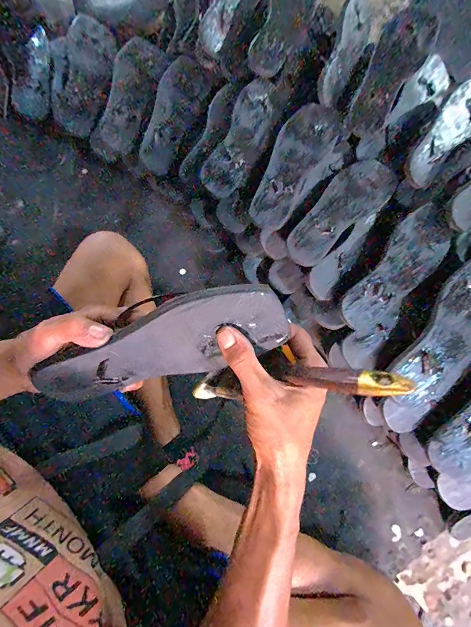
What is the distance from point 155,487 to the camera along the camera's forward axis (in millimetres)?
414

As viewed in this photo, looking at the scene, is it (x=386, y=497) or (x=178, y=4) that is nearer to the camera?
(x=386, y=497)

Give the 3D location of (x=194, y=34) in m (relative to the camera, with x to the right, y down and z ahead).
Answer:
(-0.079, -0.542, 0.623)

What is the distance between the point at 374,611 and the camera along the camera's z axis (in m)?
0.34

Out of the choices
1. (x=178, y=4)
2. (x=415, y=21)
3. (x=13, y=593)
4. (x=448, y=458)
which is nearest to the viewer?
(x=13, y=593)

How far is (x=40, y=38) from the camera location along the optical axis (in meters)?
0.68

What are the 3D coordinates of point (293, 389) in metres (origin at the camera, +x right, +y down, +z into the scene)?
(0.049, 0.064, 0.273)

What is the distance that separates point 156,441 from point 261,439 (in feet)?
0.77

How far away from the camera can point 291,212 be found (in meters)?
0.54

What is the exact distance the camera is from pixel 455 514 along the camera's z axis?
470 mm

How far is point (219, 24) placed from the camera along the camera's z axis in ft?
1.99

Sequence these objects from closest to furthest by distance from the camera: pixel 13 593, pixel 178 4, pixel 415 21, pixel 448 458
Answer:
pixel 13 593, pixel 448 458, pixel 415 21, pixel 178 4

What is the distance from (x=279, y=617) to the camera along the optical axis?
274 mm

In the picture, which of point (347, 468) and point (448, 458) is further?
point (347, 468)

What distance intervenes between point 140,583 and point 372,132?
2.373 feet

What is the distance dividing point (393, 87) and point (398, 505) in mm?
694

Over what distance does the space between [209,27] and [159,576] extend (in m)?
0.87

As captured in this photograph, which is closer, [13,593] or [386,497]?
[13,593]

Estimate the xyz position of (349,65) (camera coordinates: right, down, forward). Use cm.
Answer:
(20.2, -43.9, 56.7)

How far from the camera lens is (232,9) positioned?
1.982 feet

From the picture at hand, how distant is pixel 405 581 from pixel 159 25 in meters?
1.13

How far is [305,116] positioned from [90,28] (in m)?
0.46

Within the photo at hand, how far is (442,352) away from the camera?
0.47 meters
